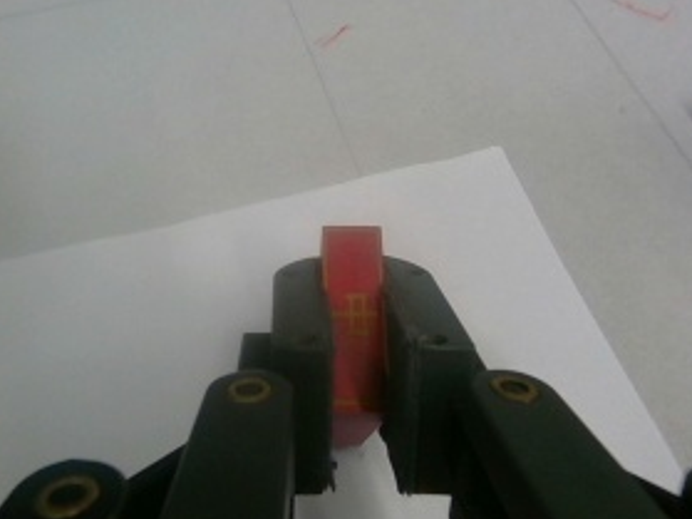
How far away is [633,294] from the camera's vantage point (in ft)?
0.467

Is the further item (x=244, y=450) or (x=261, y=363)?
(x=261, y=363)

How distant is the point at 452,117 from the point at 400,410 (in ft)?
0.357

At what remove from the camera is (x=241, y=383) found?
0.072 metres

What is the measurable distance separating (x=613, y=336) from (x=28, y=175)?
6.37 inches

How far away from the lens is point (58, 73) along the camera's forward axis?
164mm

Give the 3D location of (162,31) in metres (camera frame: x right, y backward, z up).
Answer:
(-0.060, -0.174, 0.075)

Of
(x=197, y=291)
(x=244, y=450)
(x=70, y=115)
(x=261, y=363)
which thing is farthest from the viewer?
(x=70, y=115)

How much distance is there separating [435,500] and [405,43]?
136mm

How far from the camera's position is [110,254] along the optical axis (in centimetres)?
13.7

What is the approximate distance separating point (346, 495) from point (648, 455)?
0.068 meters

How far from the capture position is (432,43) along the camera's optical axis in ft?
0.585

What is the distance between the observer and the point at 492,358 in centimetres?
13.1

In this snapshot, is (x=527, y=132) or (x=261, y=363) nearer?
(x=261, y=363)

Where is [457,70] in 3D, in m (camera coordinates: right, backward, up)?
(0.034, -0.174, 0.059)

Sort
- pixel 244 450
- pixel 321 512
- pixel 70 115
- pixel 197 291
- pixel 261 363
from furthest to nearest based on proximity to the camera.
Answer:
pixel 70 115, pixel 197 291, pixel 321 512, pixel 261 363, pixel 244 450

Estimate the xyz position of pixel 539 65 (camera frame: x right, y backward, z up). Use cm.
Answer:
(6.0, -17.6, 6.1)

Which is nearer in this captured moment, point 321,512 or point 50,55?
point 321,512

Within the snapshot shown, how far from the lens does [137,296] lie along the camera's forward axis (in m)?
0.132

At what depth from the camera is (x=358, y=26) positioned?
180 mm

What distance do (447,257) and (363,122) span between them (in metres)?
0.049

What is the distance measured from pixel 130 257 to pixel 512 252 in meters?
0.100

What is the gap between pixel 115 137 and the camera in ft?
0.506
